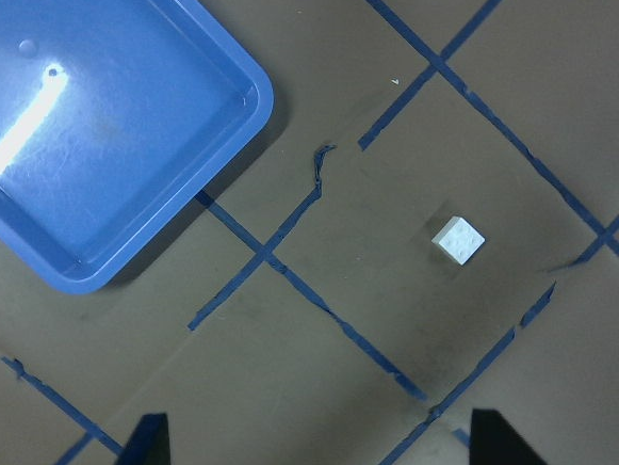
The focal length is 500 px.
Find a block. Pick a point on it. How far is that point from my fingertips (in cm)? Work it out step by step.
Where the fingertips would meet: pixel (316, 422), depth ≈ 16.0 cm
Block: pixel (456, 239), depth ≈ 45.7 cm
Ahead = object depth - fingertip depth = 45.7 - 16.0 = 29.7 cm
Right of the fingertips ≈ 15.1 cm
Down from the fingertips ≈ -6.2 cm
Distance = sqrt(ahead^2 + right^2 + down^2) = sqrt(29.7^2 + 15.1^2 + (-6.2)^2) = 33.9 cm
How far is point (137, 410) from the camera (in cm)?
48.1
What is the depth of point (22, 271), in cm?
46.1
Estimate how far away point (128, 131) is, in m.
0.45
